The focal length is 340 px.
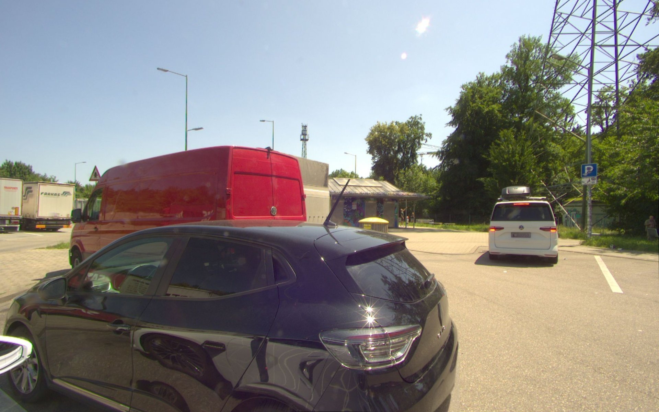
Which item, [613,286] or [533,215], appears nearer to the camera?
[613,286]

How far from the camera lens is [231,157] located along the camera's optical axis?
500cm

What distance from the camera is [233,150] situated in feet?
16.5

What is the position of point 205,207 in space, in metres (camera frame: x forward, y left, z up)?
(5.12, 1.89, 0.07)

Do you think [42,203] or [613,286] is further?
[42,203]

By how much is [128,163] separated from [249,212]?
351 cm

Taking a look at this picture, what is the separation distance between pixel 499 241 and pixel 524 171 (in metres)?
24.3

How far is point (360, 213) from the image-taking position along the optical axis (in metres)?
29.7

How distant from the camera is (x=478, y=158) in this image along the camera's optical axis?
49.9 metres

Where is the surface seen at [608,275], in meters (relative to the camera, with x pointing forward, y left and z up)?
(8.24, -6.81, -1.49)

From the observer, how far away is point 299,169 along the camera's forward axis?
618 cm

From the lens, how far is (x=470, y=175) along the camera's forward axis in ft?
159

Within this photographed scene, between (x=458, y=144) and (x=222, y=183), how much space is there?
165 feet

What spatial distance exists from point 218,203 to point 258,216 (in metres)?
0.65

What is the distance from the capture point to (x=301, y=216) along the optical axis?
613 cm

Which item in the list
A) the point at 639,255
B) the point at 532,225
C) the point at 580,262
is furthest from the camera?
the point at 639,255

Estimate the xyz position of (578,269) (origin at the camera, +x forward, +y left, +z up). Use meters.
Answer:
(9.19, -6.79, -1.50)

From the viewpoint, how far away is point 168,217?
571cm

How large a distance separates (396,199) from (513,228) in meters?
20.5

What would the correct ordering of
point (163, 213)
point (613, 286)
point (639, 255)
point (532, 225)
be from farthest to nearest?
point (639, 255) → point (532, 225) → point (613, 286) → point (163, 213)

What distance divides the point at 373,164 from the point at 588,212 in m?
36.0

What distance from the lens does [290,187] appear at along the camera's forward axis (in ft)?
19.4

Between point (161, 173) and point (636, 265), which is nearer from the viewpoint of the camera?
point (161, 173)
